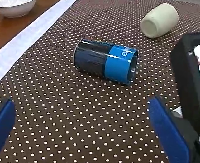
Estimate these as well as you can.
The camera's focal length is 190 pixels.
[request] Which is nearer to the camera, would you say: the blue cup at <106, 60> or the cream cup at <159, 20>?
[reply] That would be the blue cup.
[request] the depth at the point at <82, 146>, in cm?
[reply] I'd say 25.6 cm.
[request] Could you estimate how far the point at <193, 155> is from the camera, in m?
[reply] Somewhere near 0.074 m.
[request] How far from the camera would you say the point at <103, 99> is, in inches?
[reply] Somewhere near 12.9 in.
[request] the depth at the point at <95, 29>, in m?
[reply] 0.534 m or so.
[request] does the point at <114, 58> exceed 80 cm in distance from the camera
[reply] No
